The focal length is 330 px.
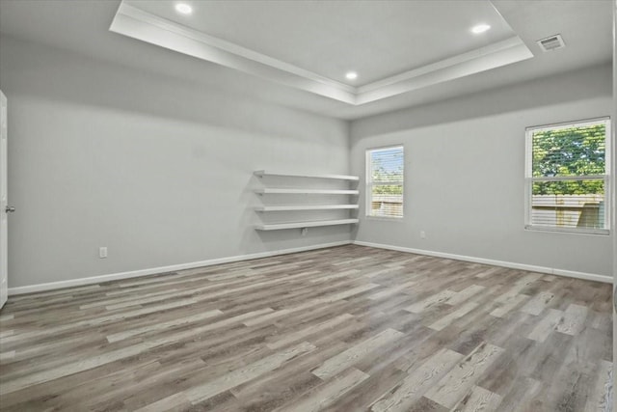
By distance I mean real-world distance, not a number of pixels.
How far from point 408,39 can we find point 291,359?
3.66m

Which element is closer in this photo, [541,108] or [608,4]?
[608,4]

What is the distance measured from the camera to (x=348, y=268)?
4648mm

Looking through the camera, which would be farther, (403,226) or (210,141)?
(403,226)

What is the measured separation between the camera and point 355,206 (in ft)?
21.5

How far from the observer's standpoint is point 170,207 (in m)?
4.45

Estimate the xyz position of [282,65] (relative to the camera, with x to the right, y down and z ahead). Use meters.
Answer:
(-0.35, -1.94, 4.58)

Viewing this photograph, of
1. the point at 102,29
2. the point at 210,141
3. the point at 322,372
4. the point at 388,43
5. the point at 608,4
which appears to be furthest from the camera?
the point at 210,141

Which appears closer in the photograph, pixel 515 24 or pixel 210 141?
pixel 515 24

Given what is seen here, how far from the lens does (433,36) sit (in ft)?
12.5

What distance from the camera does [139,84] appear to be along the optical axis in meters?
4.19

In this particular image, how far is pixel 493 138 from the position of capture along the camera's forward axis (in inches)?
192

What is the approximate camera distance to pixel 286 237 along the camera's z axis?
5.89m

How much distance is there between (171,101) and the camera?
446 centimetres

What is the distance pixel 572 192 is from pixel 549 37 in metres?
2.02

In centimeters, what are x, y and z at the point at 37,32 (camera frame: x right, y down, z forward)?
(-269, -172, 329)

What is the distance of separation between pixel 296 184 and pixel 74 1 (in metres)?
3.91

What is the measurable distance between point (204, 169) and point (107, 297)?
2.12 m

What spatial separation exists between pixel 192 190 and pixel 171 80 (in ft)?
4.89

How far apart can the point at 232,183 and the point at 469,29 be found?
143 inches

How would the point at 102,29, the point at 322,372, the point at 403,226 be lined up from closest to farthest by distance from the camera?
1. the point at 322,372
2. the point at 102,29
3. the point at 403,226

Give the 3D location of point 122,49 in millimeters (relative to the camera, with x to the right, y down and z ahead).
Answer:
(-2015, -1696, 3611)

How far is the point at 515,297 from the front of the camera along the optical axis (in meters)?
3.35
